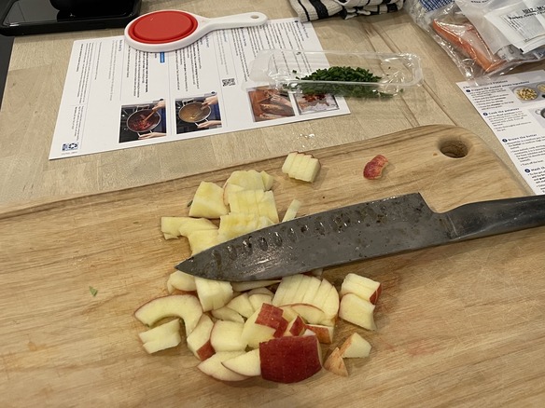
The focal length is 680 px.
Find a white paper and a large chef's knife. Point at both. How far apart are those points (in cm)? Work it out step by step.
White paper: at (178, 86), depth: about 65.2 cm
Large chef's knife: at (382, 233), depth: about 48.1 cm
Offset in the image plane: about 23.3 cm
Depth offset = 65.2 - 48.1 = 17.1 cm
Total distance = sqrt(offset in the image plane^2 + depth offset^2) = sqrt(23.3^2 + 17.1^2) = 28.9 cm
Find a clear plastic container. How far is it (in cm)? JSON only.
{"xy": [315, 61], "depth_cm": 68.9}
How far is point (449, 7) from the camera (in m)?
0.74
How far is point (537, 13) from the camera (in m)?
0.70
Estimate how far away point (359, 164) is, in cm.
55.2
